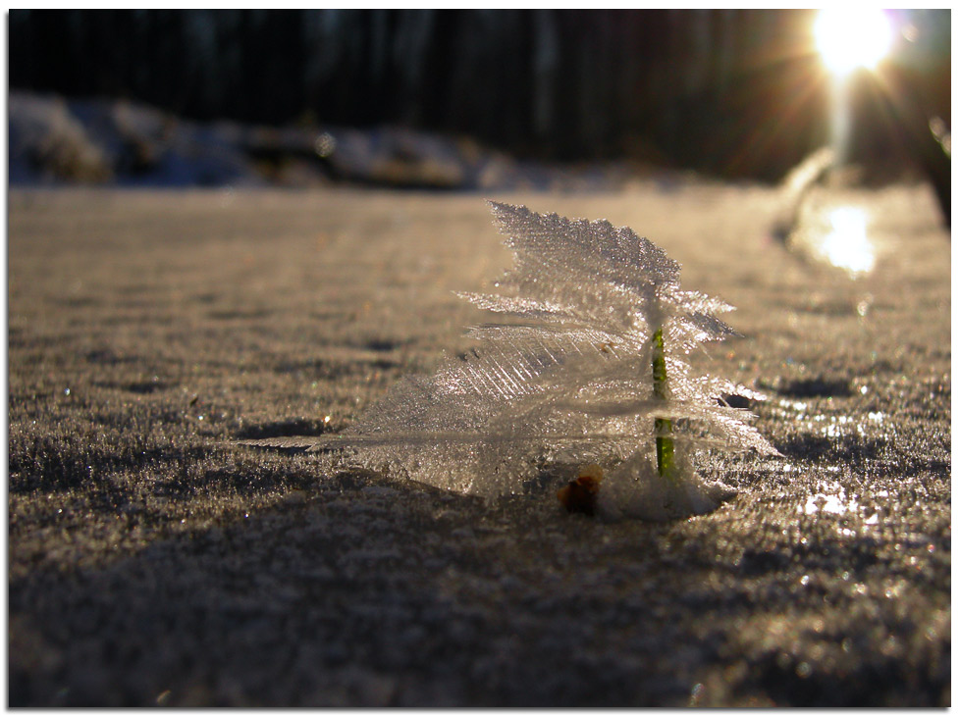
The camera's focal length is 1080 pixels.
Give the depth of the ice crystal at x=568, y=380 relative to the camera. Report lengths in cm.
~12.8 centimeters
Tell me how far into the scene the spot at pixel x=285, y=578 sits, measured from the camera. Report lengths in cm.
~11.4 centimeters
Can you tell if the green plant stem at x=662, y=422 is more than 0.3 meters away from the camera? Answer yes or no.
no
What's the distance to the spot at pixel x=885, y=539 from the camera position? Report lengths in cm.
~12.0 centimeters
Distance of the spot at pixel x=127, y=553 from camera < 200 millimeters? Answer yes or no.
yes
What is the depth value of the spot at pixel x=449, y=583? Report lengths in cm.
~11.3 centimeters
